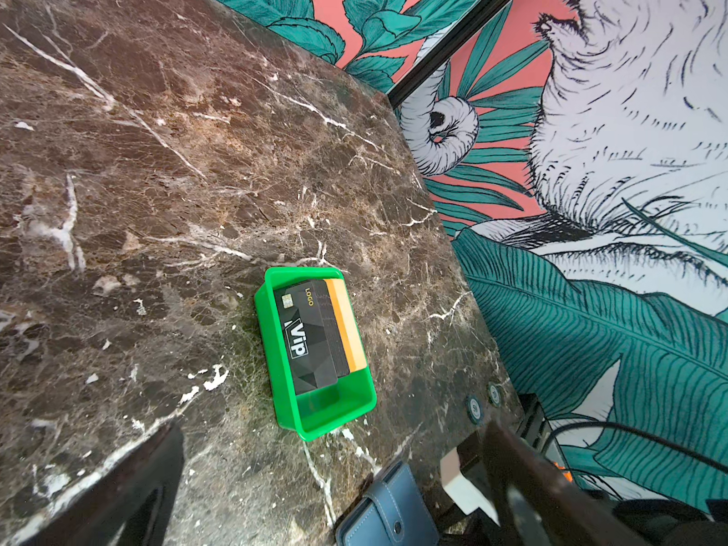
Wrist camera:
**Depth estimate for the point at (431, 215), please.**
approximately 659 millimetres

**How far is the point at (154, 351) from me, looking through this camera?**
approximately 205 millimetres

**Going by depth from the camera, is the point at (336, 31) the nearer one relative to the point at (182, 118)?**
no

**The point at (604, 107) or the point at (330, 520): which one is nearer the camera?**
the point at (330, 520)

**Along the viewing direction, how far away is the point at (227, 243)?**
approximately 280 millimetres

